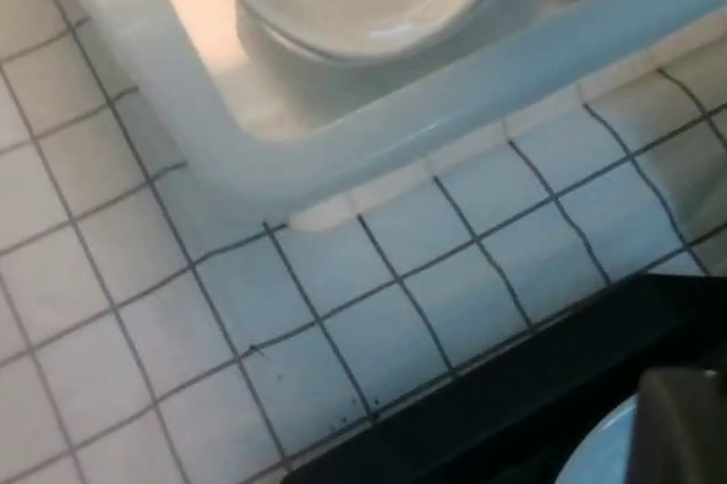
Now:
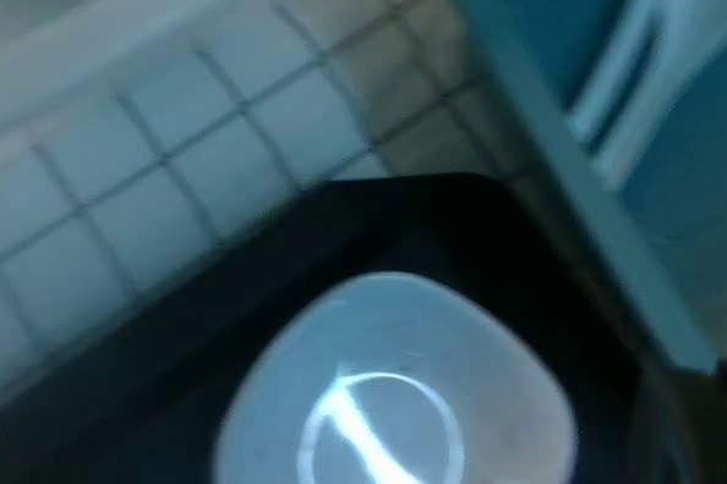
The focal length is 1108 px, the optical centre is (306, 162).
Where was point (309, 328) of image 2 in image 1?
[613, 414]
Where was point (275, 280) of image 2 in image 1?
[582, 363]
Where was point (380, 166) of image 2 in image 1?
[695, 265]
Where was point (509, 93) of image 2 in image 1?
out of view
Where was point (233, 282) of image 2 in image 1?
[539, 361]
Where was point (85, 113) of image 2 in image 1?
[407, 191]
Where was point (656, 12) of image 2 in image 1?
out of view
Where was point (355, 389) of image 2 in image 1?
out of view
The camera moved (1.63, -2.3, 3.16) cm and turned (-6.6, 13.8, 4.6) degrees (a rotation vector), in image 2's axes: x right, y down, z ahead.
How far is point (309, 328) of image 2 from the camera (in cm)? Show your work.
In image 1: (613, 414)
Lens distortion: small
Corrected for the turn = (613, 414) rotated by (6.6, -13.8, -4.6) degrees = (349, 262)
Disparity in y = 262 - 328 = -66 px
Pixels from centre = 262 - 162 = 100 px
Depth = (focal length * move down - pixels from centre * move ahead) / disparity = (1108 * (-2.3) - 100 * 3.16) / (-66) = (-2548.4 - 316) / (-66) = -2864.4 / (-66) = 43.4 cm
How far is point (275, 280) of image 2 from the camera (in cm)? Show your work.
In image 1: (582, 363)
Lens distortion: small
Corrected for the turn = (582, 363) rotated by (6.6, -13.8, -4.6) degrees = (317, 218)
Disparity in y = 218 - 280 = -62 px
Pixels from centre = 218 - 162 = 56 px
Depth = (focal length * move down - pixels from centre * move ahead) / disparity = (1108 * (-2.3) - 56 * 3.16) / (-62) = (-2548.4 - 176.96) / (-62) = -2725.36 / (-62) = 44.0 cm
